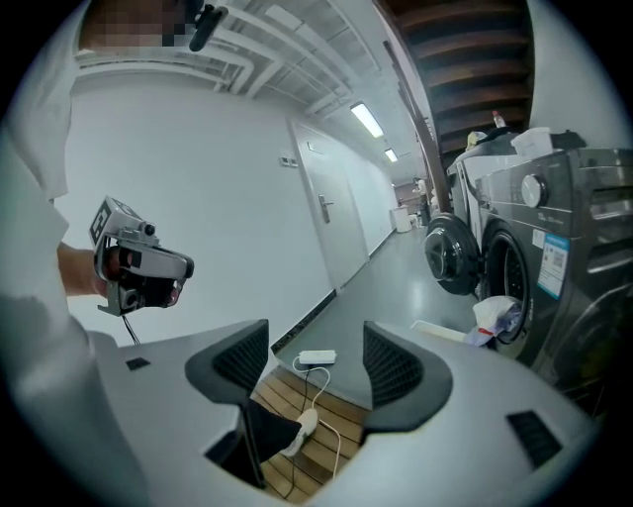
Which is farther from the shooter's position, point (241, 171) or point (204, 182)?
point (241, 171)

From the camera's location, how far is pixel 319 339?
1.027 metres

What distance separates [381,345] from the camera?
0.071 m

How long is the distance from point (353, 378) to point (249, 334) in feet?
2.910

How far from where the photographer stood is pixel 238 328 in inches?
2.76

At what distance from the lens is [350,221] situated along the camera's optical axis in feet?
7.041

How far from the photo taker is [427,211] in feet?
12.513

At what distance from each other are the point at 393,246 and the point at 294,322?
9.064 feet

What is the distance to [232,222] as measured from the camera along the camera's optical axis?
2.890 ft

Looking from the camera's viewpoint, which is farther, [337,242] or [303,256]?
[337,242]

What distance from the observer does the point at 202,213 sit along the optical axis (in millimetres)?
734

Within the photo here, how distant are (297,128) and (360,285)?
2052 millimetres

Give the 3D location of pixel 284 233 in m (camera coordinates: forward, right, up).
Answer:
(1.202, -0.274, 0.135)

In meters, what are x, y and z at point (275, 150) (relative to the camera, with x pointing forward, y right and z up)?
(1.206, -0.392, 0.927)

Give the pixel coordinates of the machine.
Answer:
(539, 277)

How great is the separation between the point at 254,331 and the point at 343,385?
86.7 centimetres

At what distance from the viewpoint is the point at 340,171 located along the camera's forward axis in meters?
2.133

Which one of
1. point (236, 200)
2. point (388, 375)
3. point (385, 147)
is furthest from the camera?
point (385, 147)
